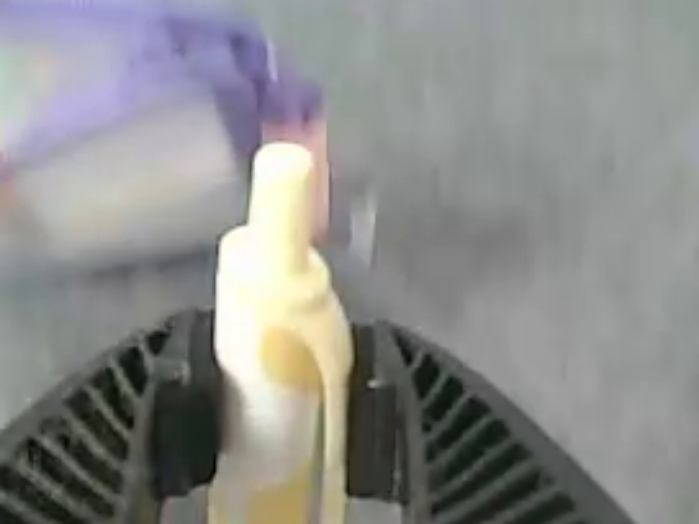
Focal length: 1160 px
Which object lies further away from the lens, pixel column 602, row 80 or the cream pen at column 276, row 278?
Pixel column 602, row 80

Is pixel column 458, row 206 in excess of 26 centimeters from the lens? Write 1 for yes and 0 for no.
1

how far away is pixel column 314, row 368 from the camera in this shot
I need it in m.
0.123 meters

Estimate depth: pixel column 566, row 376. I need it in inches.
16.0 inches

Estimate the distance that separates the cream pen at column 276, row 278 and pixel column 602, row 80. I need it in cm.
37.5 centimeters

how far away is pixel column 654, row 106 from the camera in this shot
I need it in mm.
459 millimeters

